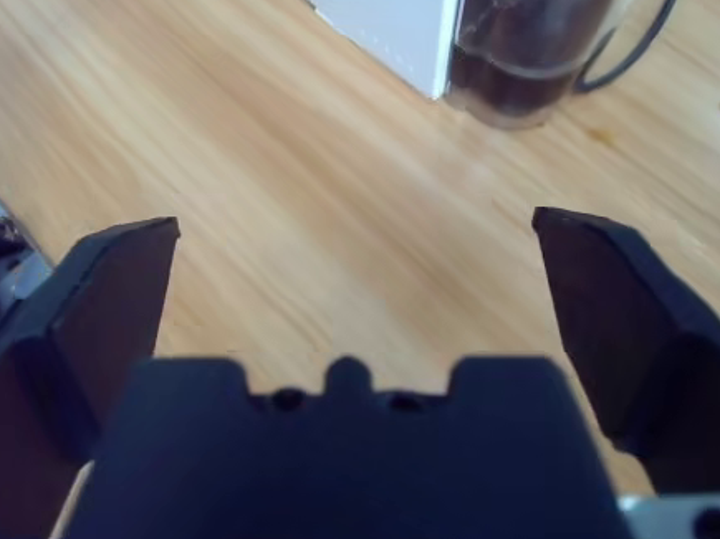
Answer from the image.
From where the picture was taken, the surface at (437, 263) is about 32cm away.
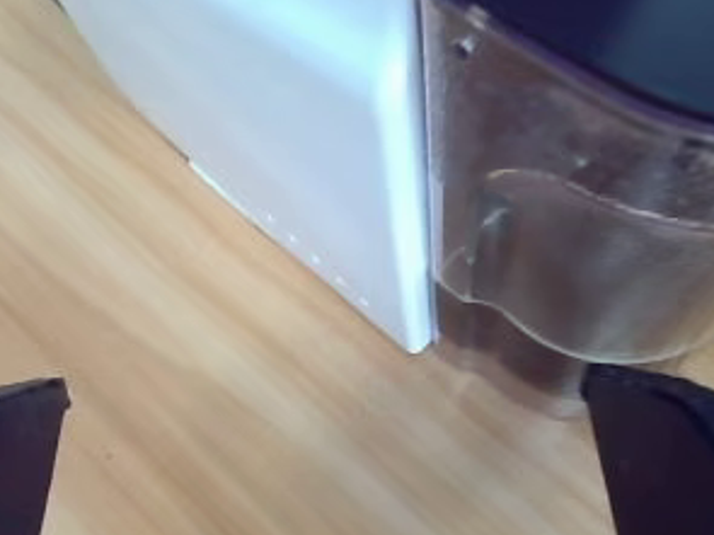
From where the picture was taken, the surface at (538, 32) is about 10cm away.
